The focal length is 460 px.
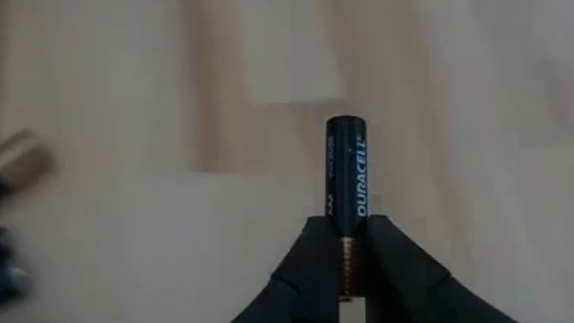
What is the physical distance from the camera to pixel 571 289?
16.9cm

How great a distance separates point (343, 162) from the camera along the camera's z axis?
4.03 inches

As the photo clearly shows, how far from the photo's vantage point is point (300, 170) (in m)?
0.177

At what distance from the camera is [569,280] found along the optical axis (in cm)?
17.0

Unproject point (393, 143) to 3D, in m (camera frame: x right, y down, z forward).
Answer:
(0.042, -0.007, 0.185)

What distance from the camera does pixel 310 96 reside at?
7.45 inches

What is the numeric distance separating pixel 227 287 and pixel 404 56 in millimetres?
121

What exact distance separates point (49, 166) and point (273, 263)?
88mm

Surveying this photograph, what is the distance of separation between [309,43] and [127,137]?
0.275ft

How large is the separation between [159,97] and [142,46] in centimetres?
2.5

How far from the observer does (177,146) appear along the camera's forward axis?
0.578 feet

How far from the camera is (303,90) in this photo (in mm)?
190

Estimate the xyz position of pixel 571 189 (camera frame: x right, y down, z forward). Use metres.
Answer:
(0.114, 0.011, 0.184)

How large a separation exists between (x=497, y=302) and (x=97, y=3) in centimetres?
19.7

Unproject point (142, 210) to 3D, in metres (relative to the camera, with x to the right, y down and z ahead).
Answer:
(-0.051, 0.017, 0.166)

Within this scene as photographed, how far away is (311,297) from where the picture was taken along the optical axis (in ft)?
0.223

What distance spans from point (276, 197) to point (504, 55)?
4.85 inches

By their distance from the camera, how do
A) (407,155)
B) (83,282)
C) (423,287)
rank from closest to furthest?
(423,287) → (83,282) → (407,155)

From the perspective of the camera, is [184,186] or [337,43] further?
[337,43]

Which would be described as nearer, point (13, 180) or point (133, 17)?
point (13, 180)

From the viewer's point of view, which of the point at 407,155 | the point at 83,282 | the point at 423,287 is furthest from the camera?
the point at 407,155

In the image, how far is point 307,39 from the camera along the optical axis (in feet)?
0.654

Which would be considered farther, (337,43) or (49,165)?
(337,43)
